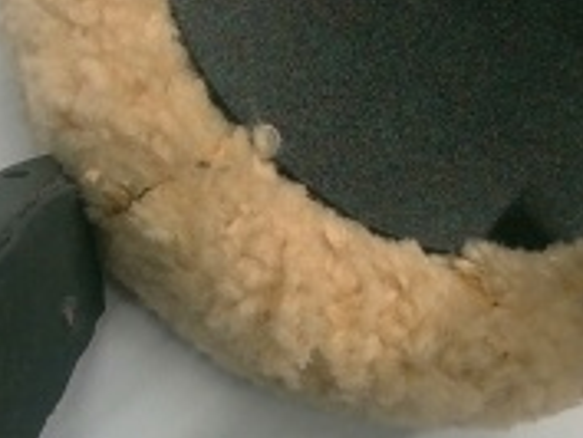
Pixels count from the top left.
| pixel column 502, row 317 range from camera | 0.090 m. |
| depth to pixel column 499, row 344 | 0.089 m. |
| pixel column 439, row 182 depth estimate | 0.097 m. |
